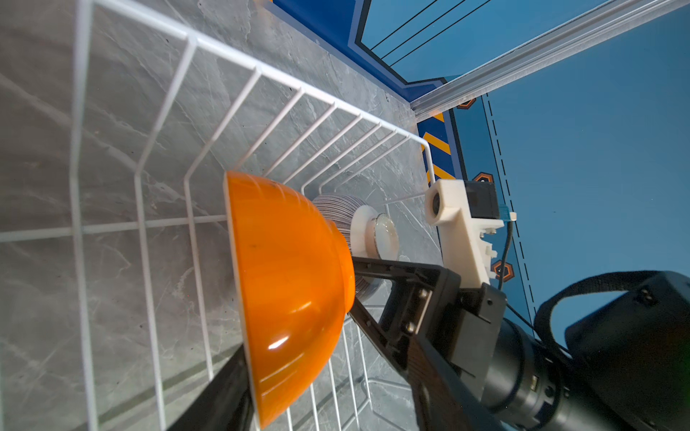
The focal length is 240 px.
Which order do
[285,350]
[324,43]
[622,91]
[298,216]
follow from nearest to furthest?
[285,350] < [298,216] < [324,43] < [622,91]

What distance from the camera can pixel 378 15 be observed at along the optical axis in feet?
1.200

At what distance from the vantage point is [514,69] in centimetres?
51.4

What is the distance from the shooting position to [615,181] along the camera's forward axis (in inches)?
17.63

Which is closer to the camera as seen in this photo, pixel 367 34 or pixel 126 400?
pixel 126 400

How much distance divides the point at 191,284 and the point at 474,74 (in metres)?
0.660

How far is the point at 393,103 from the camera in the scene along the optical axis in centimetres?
50.9

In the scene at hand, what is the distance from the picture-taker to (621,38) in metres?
0.437

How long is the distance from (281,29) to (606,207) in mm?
631

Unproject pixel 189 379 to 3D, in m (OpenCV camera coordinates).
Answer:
(-0.098, 0.105, 0.161)

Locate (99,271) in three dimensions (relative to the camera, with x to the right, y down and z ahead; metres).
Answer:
(-0.136, 0.032, 0.138)

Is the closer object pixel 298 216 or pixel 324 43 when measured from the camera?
pixel 298 216

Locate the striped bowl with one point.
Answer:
(336,208)

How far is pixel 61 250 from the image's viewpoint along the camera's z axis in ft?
0.423

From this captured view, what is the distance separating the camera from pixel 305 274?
3.75 inches

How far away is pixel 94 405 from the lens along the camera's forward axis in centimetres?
12.8

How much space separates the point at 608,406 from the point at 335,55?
435mm

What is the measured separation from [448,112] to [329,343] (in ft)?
2.177
